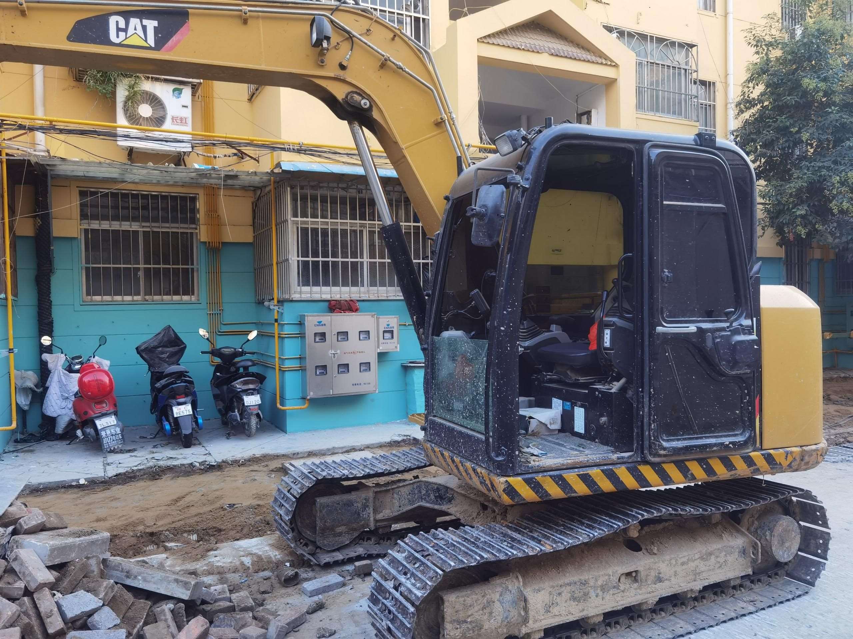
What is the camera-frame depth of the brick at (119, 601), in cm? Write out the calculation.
Edge pixels: (126, 590), (113, 611)
True span across the line of sight ≈ 11.9 cm
Span in pixels = √((126 − 113)² + (611 − 590)²) = 25 px
Focal length ≈ 660 px
Distance from the camera = focal length × true span / span in pixels = 660 × 11.9 / 25 = 314.2 cm
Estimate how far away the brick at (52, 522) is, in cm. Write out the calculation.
Edge pixels: (43, 525), (68, 525)
True span across the line of sight ≈ 15.6 cm
Span in pixels = 68 − 43 = 25 px
Distance from the camera = focal length × true span / span in pixels = 660 × 15.6 / 25 = 411.8 cm
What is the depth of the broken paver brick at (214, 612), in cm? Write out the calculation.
Edge pixels: (203, 617), (231, 602)
True span across the line of sight ≈ 16.2 cm
Span in pixels = √((231 − 203)² + (617 − 602)²) = 32 px
Distance from the camera = focal length × true span / span in pixels = 660 × 16.2 / 32 = 334.1 cm
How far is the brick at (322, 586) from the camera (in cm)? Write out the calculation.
Edge pixels: (301, 590), (343, 578)
True span across the line of sight ≈ 25.7 cm
Span in pixels = √((343 − 301)² + (590 − 578)²) = 44 px
Distance from the camera = focal length × true span / span in pixels = 660 × 25.7 / 44 = 385.5 cm
